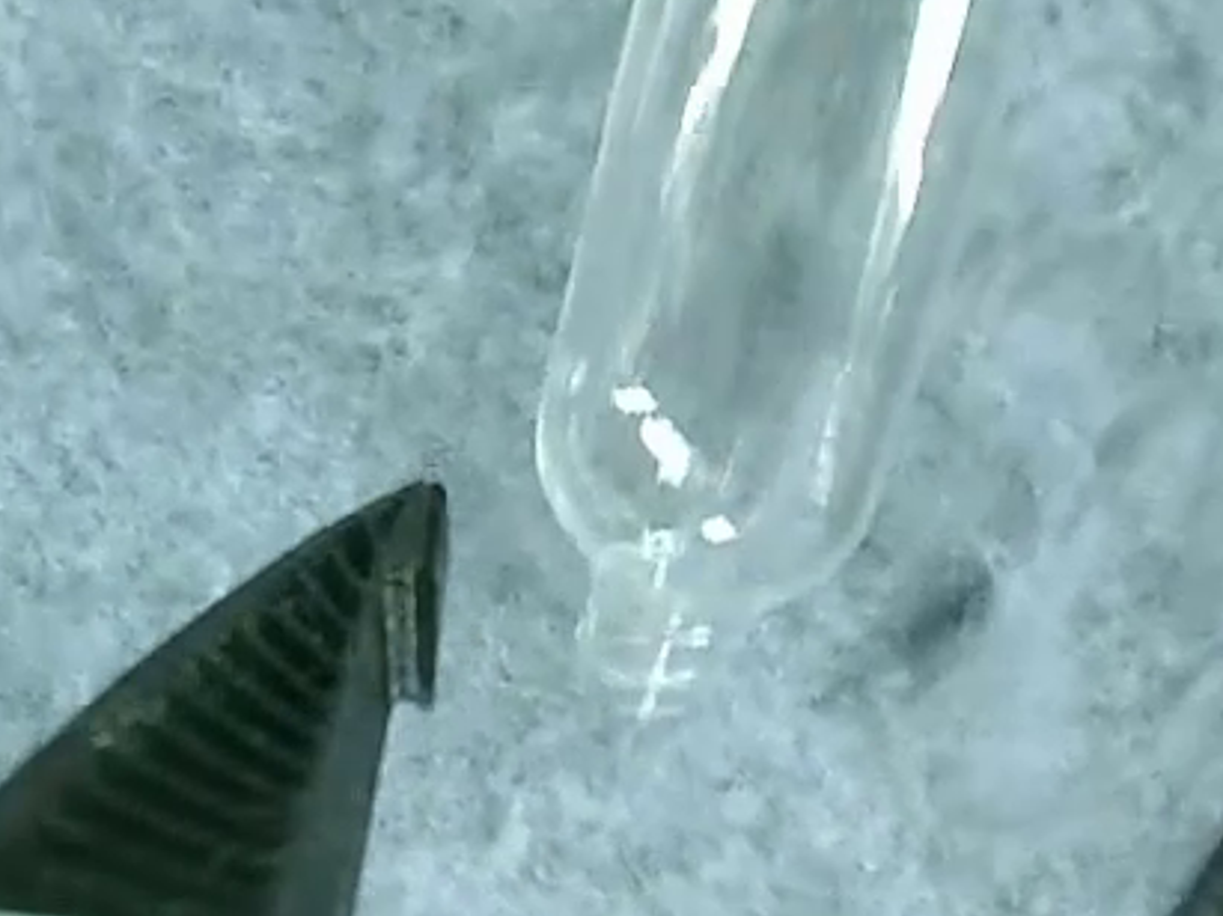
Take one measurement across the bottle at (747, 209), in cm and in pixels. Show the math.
Actual size ≈ 4.8 cm
Edges: (594, 173), (950, 258)
Size in pixels = sqrt((950 - 594)^2 + (258 - 173)^2) = 366 px
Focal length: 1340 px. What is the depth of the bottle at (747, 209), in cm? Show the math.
Depth = focal length * actual size / size in pixels = 1340 * 4.8 / 366 = 17.6 cm
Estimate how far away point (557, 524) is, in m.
0.18
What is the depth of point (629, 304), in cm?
17.3
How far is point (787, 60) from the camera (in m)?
0.17
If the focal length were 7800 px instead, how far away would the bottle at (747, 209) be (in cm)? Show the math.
Depth = focal length * actual size / size in pixels = 7800 * 4.8 / 366 = 102.3 cm
